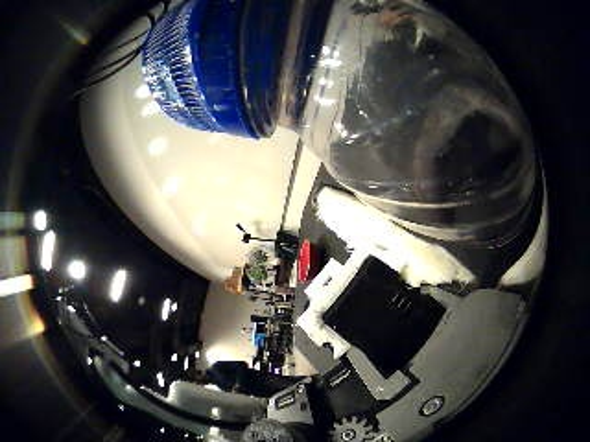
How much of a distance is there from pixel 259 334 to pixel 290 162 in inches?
221.44

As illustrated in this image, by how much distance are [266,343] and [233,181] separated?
556.4 cm

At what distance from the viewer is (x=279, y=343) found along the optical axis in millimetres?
3897

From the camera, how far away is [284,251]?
65.37 inches

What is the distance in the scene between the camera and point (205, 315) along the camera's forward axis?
4541 mm

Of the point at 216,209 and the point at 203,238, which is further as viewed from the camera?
the point at 203,238

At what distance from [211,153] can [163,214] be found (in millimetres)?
1547

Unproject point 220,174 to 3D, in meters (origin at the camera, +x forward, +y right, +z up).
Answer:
(0.945, -0.531, 0.326)

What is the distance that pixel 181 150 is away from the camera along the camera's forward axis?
786mm

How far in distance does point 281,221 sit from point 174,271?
4807mm

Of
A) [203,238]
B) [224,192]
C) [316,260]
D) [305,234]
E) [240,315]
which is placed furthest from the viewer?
[240,315]

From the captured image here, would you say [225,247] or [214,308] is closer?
[225,247]

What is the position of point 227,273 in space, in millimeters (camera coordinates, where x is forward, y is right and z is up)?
(3373, -1704, -1468)

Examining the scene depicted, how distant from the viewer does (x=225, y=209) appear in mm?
1272

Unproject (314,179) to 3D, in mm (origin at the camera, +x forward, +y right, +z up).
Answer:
(888, 143, 250)

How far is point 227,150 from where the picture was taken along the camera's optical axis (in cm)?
78.5

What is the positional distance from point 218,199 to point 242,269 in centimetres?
201.9

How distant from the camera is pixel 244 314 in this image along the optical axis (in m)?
4.832

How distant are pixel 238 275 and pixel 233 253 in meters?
0.767

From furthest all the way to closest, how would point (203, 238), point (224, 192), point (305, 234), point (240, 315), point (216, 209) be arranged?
point (240, 315), point (203, 238), point (216, 209), point (224, 192), point (305, 234)

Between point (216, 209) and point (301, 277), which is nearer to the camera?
point (301, 277)

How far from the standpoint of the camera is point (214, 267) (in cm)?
317.8

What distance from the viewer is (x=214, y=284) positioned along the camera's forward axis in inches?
215.67
